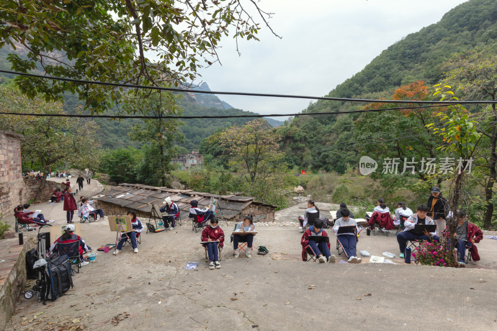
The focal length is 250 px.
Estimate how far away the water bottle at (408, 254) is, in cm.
595.7
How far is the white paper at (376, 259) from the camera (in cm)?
619.1
